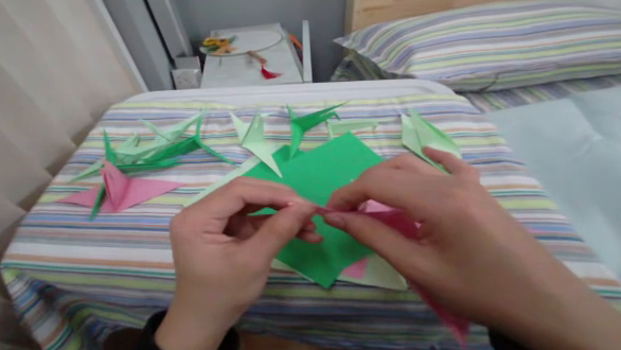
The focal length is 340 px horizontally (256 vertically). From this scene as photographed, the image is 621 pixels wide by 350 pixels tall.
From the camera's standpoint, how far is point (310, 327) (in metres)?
0.35

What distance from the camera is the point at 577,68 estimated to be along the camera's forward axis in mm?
780

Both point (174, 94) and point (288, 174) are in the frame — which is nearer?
point (288, 174)

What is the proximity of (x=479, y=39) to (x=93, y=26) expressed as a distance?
29.69 inches

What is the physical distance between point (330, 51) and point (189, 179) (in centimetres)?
108.9

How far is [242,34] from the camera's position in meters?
0.94

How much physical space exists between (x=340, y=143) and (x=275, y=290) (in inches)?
7.89

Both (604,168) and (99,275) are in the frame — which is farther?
(604,168)

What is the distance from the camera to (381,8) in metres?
0.96

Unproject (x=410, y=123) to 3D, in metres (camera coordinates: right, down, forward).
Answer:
(0.114, -0.081, 0.411)

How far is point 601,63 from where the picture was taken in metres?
0.78

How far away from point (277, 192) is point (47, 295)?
0.30 meters

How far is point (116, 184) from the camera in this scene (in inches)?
12.28

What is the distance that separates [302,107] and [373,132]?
0.10 metres

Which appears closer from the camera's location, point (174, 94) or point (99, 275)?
point (99, 275)

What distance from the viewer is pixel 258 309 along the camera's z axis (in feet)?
1.04

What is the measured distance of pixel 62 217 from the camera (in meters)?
0.31

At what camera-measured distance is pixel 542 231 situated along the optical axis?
0.31m

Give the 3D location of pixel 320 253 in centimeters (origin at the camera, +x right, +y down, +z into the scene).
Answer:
(0.6, 8.1, 28.8)

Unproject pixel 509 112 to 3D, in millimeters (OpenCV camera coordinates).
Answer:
(353, -155, 661)

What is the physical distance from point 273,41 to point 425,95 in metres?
0.60
